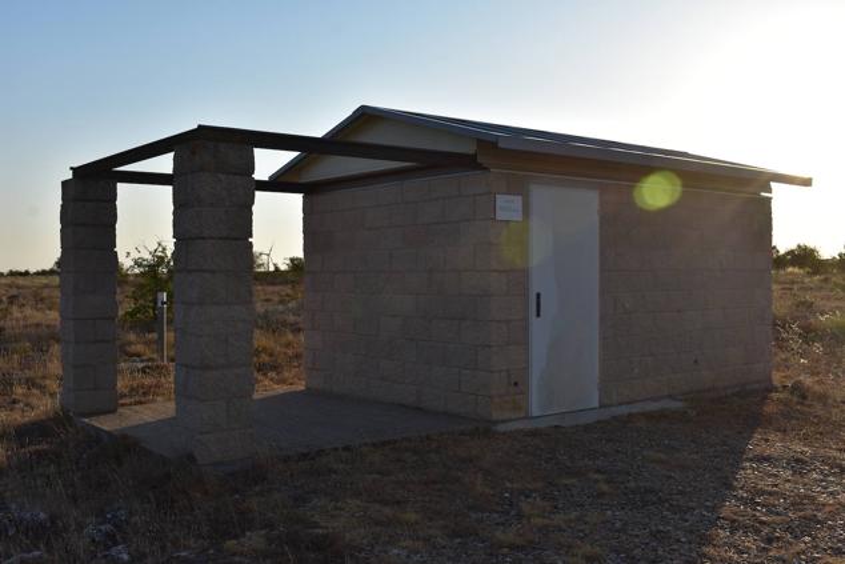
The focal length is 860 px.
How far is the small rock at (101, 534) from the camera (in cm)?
565.6
